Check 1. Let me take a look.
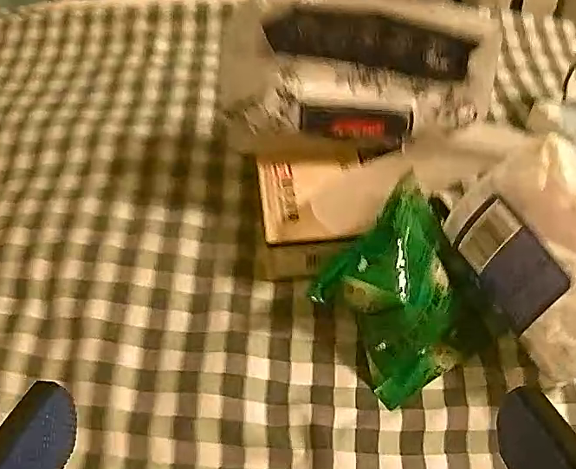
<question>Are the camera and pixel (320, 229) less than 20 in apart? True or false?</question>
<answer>true</answer>
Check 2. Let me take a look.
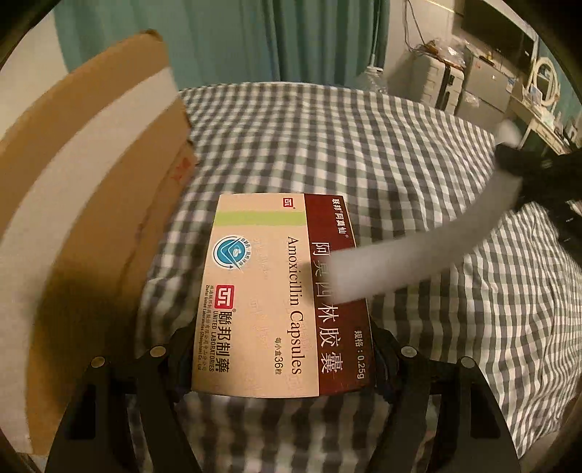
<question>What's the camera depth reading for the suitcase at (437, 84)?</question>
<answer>Relative to the camera, the suitcase at (437, 84) sits at a depth of 33.1 in.</answer>
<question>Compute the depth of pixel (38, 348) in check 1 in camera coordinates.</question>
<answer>By my estimate, pixel (38, 348) in check 1 is 8.7 in from the camera.</answer>
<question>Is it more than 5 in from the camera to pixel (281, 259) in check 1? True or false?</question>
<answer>true</answer>
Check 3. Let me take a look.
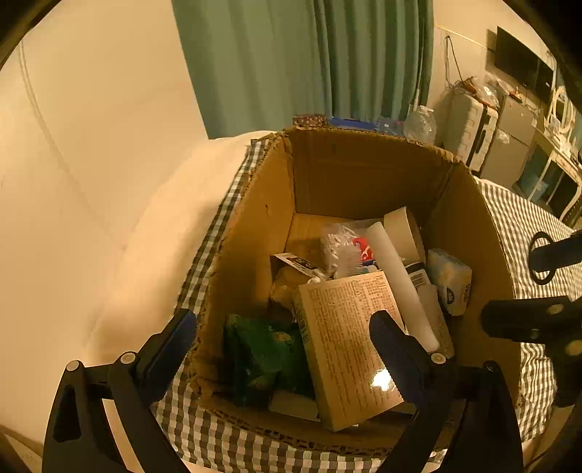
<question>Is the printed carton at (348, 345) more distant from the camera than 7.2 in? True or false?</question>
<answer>false</answer>
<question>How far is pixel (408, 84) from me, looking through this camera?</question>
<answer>Pixel (408, 84) lies at roughly 49.2 in from the camera.</answer>
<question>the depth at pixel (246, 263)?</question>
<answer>The depth of pixel (246, 263) is 7.2 in.</answer>
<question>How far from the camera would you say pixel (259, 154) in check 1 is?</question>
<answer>Pixel (259, 154) in check 1 is at a depth of 9.9 in.</answer>
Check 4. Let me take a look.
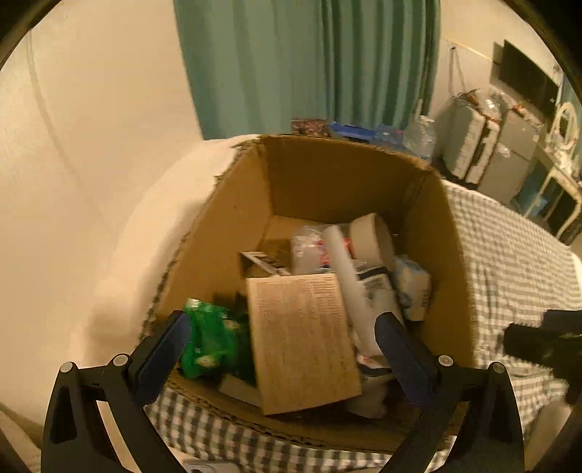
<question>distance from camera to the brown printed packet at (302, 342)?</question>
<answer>The depth of the brown printed packet at (302, 342) is 5.9 in.</answer>
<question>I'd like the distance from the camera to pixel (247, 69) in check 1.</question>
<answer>Measured from the camera, pixel (247, 69) in check 1 is 8.6 in away.</answer>
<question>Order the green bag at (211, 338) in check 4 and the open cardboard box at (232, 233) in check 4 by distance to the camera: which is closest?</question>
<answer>Weighing the green bag at (211, 338) in check 4 against the open cardboard box at (232, 233) in check 4 for camera distance, the nearer is the green bag.</answer>
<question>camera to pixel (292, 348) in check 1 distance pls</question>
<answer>Along the camera's viewing axis, pixel (292, 348) in check 1 is 8.8 in out.</answer>
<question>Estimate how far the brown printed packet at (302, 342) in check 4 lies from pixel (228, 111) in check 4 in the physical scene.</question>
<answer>The distance separating pixel (228, 111) in check 4 and the brown printed packet at (302, 342) in check 4 is roughly 29.9 in.</answer>
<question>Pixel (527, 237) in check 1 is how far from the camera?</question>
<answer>By my estimate, pixel (527, 237) in check 1 is 7.7 in from the camera.</answer>
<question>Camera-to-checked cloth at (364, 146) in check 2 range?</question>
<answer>The z-distance from the camera to the checked cloth at (364, 146) in check 2 is 8.3 in.</answer>
